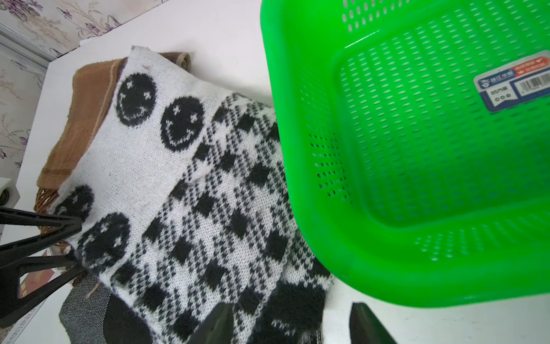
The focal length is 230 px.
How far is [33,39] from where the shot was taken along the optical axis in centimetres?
58.5

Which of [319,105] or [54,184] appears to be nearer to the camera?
[319,105]

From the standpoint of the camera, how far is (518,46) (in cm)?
19.7

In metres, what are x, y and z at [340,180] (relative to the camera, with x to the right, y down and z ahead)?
(0.057, 0.007, 0.197)

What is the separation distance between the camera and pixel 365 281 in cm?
11.7

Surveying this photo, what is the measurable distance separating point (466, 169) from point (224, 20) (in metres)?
0.364

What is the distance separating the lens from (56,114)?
0.509 meters

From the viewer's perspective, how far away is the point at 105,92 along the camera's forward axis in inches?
15.56

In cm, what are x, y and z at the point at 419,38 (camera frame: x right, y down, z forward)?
(14.7, -12.6, 23.5)

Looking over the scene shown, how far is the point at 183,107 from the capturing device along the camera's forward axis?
0.901 feet

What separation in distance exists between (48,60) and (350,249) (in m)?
0.841

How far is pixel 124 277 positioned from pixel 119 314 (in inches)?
2.43

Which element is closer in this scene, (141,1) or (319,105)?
(319,105)

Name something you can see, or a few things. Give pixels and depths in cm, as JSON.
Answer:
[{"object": "barcode sticker", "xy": [522, 85], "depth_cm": 18.7}]

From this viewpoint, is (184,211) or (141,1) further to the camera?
(141,1)

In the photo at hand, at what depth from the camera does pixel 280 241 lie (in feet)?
0.642

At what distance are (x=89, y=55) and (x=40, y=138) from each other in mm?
192

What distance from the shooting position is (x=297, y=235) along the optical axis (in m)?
0.194
